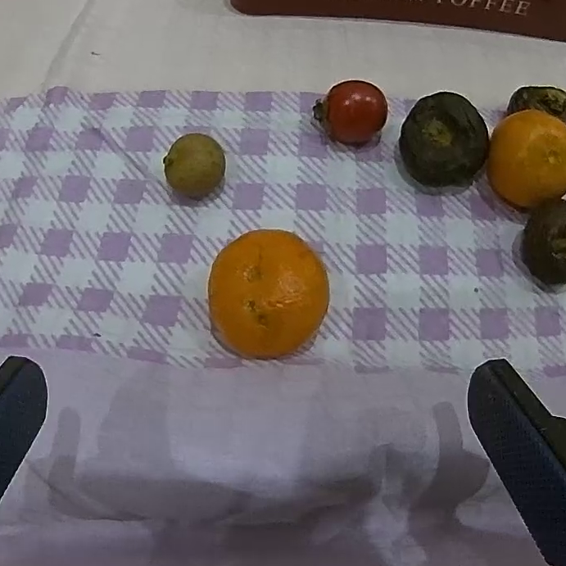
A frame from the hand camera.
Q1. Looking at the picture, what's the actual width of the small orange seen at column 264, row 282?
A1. 39 millimeters

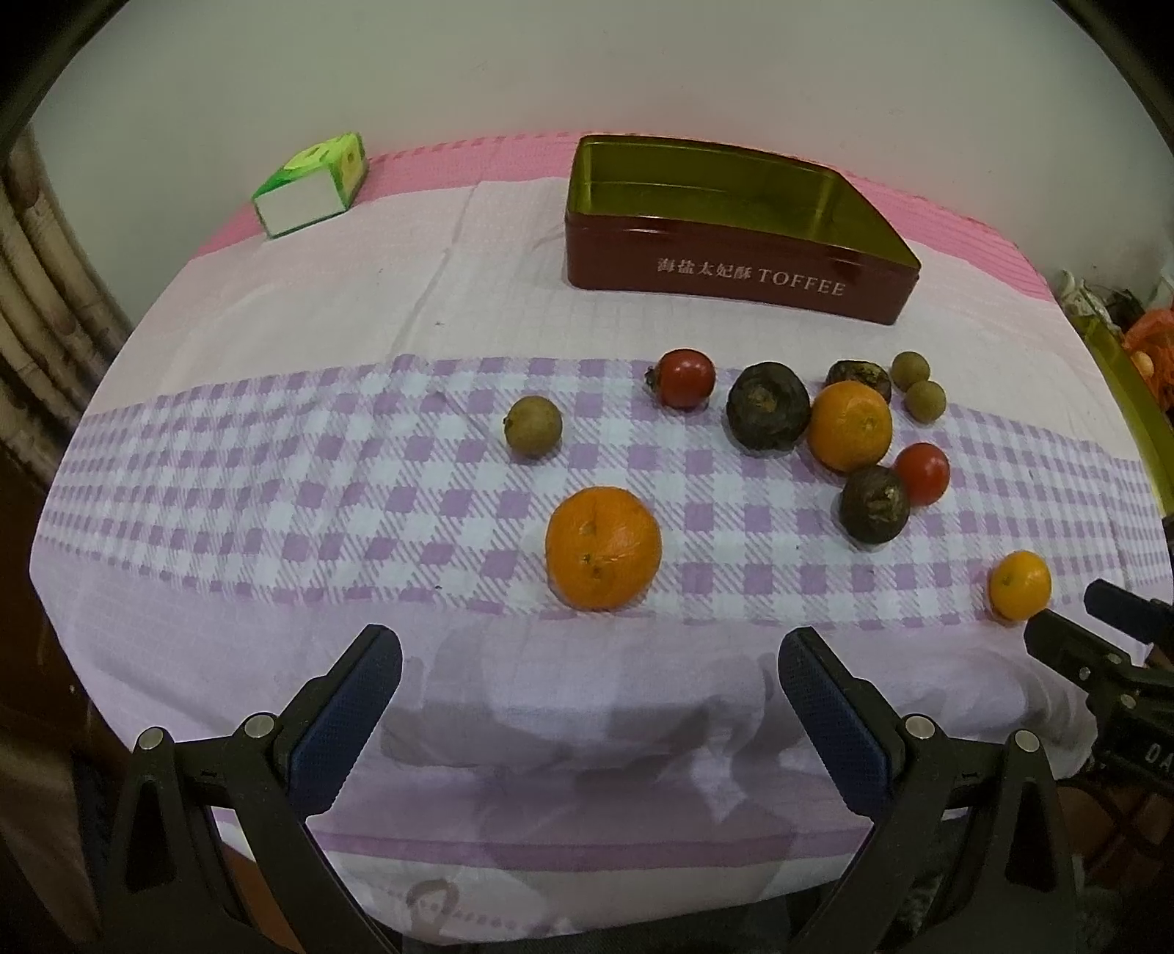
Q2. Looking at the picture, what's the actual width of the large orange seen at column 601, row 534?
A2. 39 millimeters

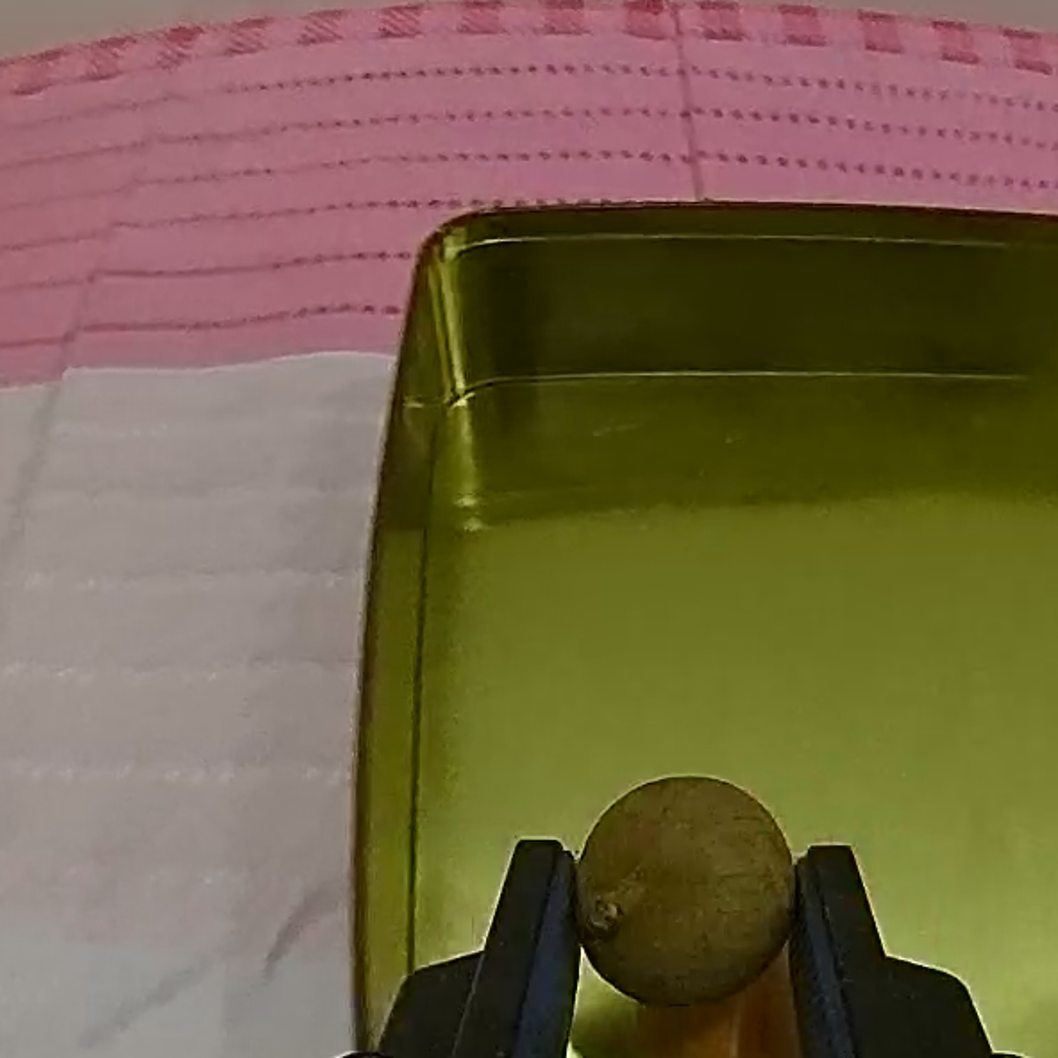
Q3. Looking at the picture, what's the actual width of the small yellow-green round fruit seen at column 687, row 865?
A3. 22 millimeters

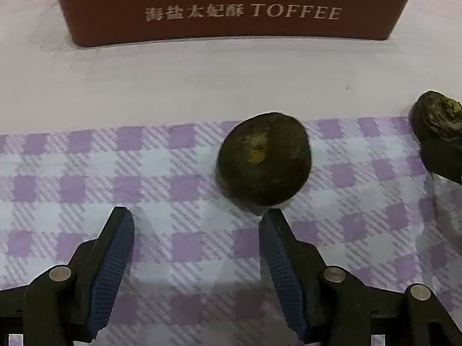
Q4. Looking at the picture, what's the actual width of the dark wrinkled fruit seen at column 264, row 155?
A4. 37 millimeters

